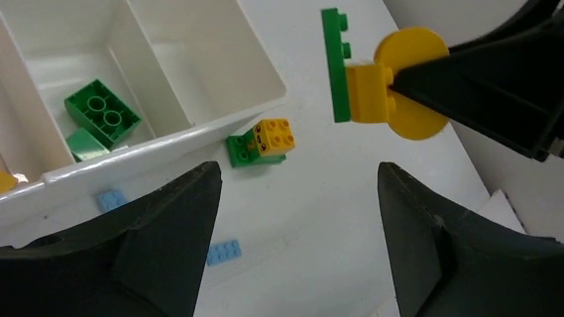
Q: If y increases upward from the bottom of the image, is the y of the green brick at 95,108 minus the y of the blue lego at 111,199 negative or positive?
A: positive
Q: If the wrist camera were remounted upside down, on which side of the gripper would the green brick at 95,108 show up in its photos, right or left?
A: right
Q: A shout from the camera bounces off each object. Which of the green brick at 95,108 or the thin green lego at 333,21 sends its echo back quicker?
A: the thin green lego
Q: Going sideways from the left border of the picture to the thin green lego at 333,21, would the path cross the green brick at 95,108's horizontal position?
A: yes
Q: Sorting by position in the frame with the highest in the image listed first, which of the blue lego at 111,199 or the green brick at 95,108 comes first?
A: the green brick
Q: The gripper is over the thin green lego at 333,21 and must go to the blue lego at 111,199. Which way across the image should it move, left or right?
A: left
